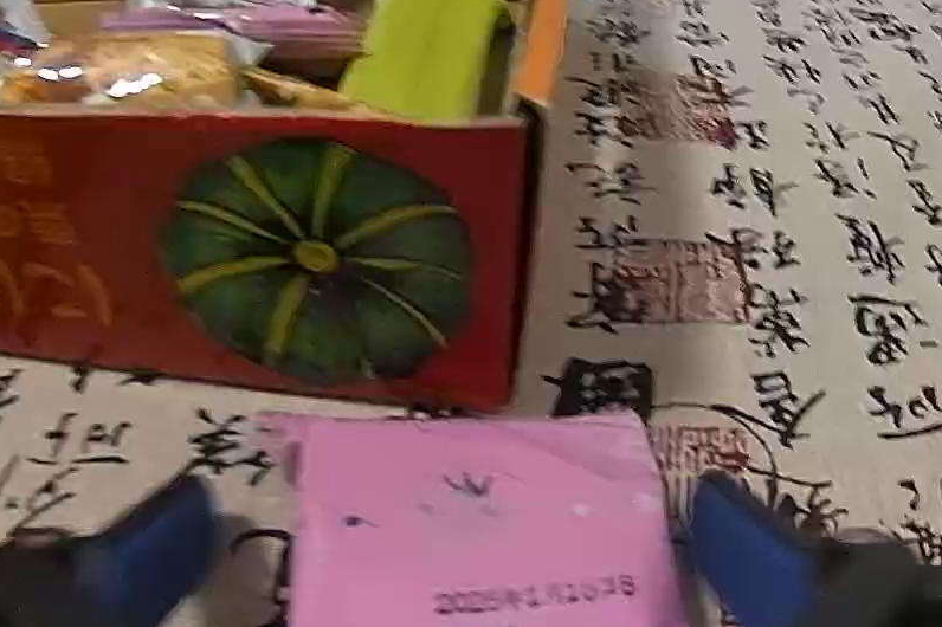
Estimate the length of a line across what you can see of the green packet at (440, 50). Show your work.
Physical span ≈ 3.8 cm
Edge pixels: (366, 29), (490, 65)
Apparent span = √((490 − 366)² + (65 − 29)²) = 129 px
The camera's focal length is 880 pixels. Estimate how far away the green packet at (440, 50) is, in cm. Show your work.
Depth = focal length × physical span / apparent span = 880 × 3.8 / 129 = 25.9 cm
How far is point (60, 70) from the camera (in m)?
0.17
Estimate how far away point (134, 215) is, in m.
0.15
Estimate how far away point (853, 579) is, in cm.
8.0
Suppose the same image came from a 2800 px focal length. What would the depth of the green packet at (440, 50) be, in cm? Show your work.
Depth = focal length × physical span / apparent span = 2800 × 3.8 / 129 = 82.5 cm
